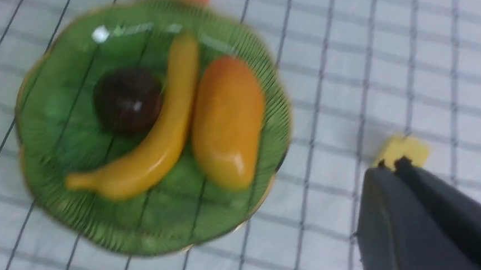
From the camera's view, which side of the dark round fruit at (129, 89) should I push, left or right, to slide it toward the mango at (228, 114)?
left
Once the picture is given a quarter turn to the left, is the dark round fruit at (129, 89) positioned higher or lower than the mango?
lower
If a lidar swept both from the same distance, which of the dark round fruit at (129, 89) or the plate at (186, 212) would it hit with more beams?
the plate
